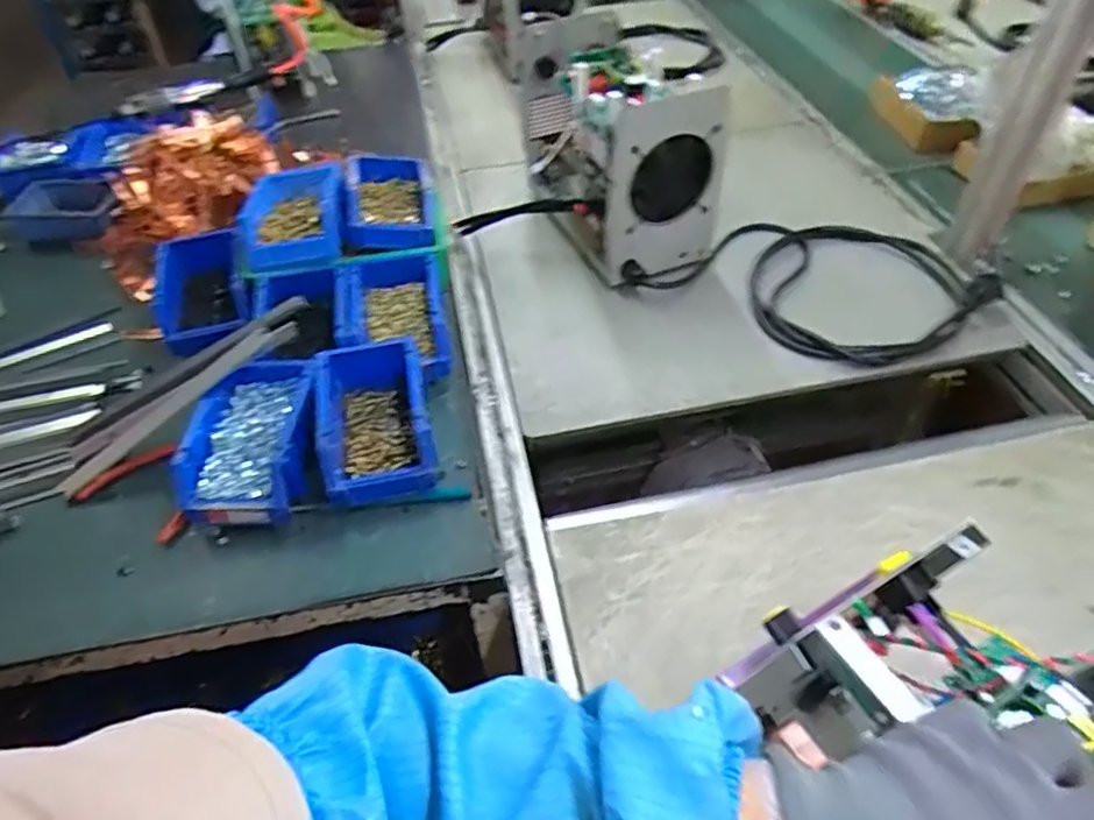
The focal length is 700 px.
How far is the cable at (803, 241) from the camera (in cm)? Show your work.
Edge pixels: (629, 262), (962, 327)
Actual size ≈ 43.3 cm
Apparent size = √((962 − 629)² + (327 − 262)²) = 339 px
Distance from the camera = focal length × actual size ÷ apparent size = 700 × 43.3 ÷ 339 = 89.4 cm
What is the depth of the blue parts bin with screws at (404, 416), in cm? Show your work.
Edge pixels: (376, 343), (376, 502)
Actual size ≈ 15.8 cm
Apparent size = 502 − 343 = 159 px
Distance from the camera = focal length × actual size ÷ apparent size = 700 × 15.8 ÷ 159 = 69.6 cm
